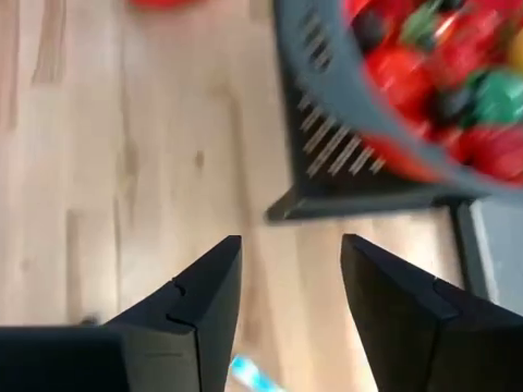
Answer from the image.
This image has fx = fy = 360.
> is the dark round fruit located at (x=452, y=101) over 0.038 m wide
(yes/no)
no
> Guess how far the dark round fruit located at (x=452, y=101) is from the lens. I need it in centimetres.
19.3 cm
